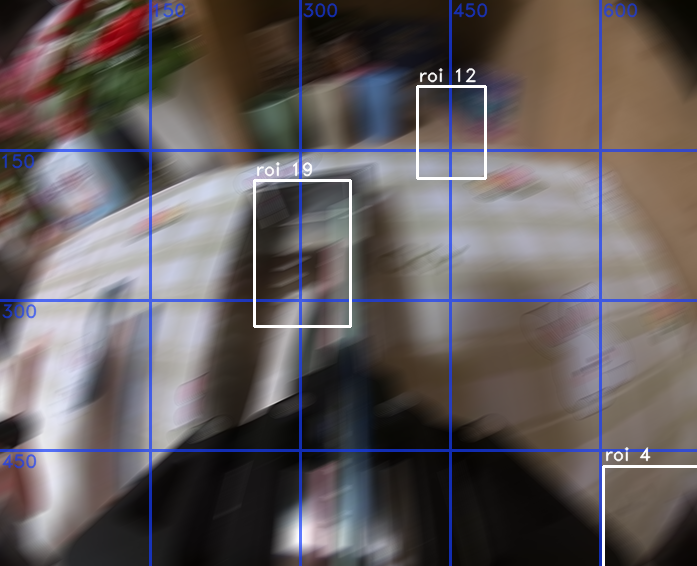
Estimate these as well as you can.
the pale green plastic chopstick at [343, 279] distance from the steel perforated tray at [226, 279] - 7.4 cm.
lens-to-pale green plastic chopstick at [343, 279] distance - 14.4 cm.
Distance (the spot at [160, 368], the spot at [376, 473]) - 17.4 cm.
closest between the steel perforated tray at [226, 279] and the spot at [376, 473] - The spot at [376, 473].
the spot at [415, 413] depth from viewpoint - 7.3 cm.
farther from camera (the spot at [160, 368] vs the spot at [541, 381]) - The spot at [160, 368].
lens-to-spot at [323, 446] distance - 6.7 cm.
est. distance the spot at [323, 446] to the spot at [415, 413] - 2.9 cm.
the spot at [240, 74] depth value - 25.2 cm.
